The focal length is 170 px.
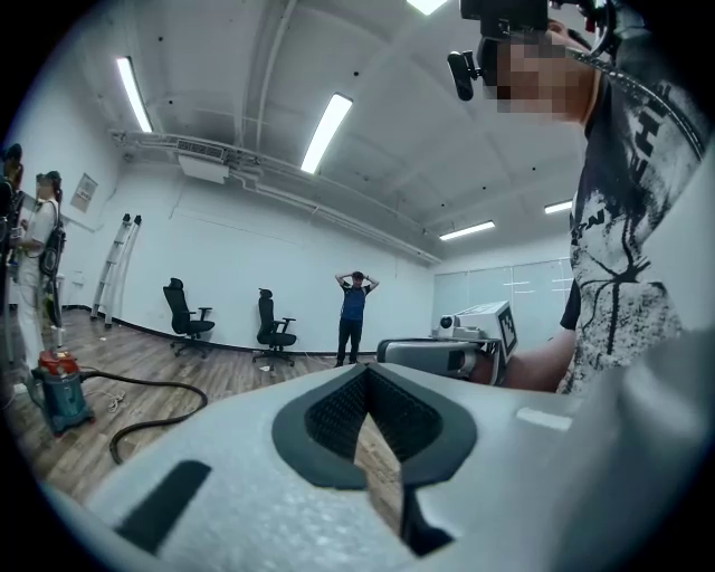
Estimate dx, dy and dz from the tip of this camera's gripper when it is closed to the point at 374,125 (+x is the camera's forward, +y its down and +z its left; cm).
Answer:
(190.8, -238.4, -16.0)

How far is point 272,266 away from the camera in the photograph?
2842 mm

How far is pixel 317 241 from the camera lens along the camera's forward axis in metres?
3.318

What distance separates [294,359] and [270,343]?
599 millimetres

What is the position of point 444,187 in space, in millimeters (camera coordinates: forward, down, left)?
(3028, -1915, -1645)

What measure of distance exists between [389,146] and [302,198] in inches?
66.87

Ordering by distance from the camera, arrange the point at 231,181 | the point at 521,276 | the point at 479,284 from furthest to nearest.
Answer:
1. the point at 479,284
2. the point at 521,276
3. the point at 231,181

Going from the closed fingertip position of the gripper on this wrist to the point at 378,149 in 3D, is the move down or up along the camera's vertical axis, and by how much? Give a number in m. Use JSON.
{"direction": "up", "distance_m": 2.286}

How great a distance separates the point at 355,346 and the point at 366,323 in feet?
3.235

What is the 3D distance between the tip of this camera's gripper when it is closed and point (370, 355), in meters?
3.792

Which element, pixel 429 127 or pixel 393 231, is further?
pixel 393 231

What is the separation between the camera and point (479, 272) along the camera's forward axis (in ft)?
11.839

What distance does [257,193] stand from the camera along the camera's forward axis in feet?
8.958

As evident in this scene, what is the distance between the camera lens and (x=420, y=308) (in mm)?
4614

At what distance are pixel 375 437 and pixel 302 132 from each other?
3.953 metres

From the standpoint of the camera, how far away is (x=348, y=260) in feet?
11.907

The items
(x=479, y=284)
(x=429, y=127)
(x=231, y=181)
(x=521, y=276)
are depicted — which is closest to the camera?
(x=429, y=127)

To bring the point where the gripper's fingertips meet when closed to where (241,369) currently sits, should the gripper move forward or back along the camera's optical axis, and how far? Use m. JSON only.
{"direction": "forward", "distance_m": 1.741}

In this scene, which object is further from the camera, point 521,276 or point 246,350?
point 521,276

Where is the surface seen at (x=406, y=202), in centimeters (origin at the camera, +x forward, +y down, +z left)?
(382.5, -188.0, -102.4)

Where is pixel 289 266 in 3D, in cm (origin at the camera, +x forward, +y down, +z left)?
(300.4, -26.3, 137.1)

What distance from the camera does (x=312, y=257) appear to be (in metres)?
3.235

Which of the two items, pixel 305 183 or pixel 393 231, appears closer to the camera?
pixel 305 183

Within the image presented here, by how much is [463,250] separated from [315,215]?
147.87 inches

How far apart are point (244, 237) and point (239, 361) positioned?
207.2 centimetres

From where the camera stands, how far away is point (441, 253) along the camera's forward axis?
15.383ft

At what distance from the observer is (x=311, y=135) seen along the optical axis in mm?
2157
